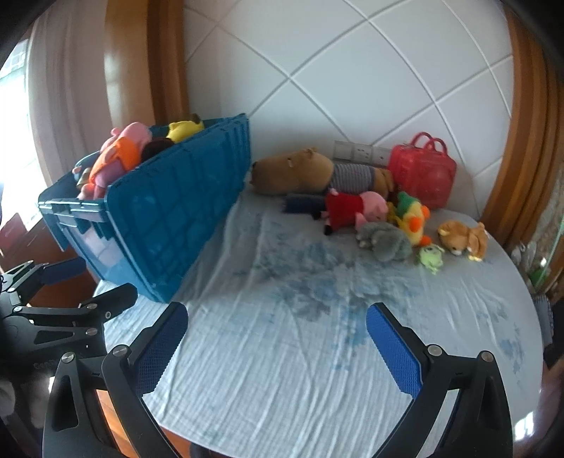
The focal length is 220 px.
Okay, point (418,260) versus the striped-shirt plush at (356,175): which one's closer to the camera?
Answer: point (418,260)
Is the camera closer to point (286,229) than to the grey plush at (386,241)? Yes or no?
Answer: No.
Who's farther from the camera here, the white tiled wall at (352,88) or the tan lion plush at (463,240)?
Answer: white tiled wall
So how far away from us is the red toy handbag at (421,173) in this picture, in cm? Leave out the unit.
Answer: 58.7
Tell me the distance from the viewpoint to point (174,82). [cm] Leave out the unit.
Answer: 62.8
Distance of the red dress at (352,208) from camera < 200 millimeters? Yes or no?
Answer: No.
